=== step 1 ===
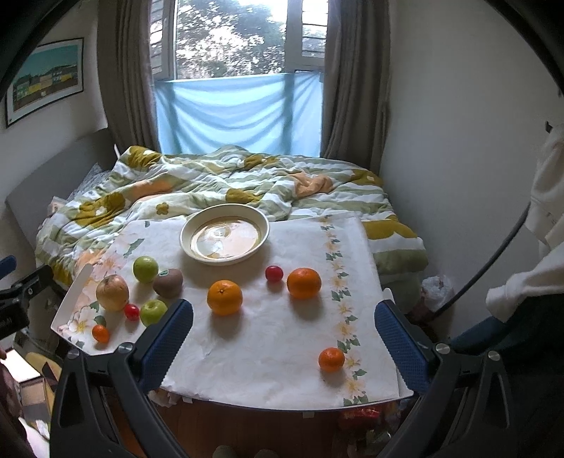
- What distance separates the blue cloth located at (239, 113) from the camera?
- Around 140.1 centimetres
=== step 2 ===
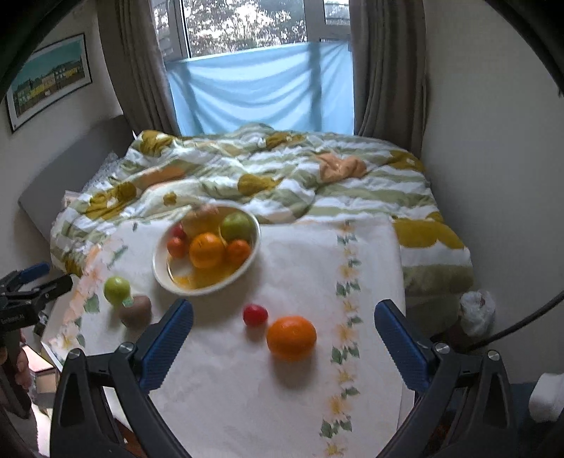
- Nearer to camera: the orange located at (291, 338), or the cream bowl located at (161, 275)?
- The orange
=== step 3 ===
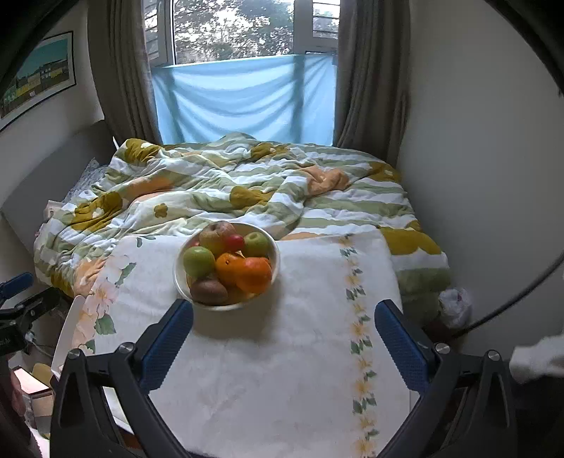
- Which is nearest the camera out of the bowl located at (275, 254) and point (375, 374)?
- Point (375, 374)
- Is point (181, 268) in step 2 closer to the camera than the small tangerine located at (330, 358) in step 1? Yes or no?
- No
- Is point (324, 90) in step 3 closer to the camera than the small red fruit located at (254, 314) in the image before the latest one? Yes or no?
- No
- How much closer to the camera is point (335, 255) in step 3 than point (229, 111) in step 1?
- 96.2 centimetres
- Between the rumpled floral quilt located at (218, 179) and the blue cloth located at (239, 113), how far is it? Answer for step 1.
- Around 74.5 centimetres
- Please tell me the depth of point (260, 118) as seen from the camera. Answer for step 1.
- Around 143.6 centimetres
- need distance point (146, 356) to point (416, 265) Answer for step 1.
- Around 71.7 centimetres
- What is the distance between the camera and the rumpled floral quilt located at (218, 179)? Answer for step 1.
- Around 103.0 centimetres
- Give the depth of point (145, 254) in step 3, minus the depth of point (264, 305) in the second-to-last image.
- 12.8 centimetres
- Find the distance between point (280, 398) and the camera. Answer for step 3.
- Around 24.7 centimetres
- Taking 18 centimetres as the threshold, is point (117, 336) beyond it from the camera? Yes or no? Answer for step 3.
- Yes
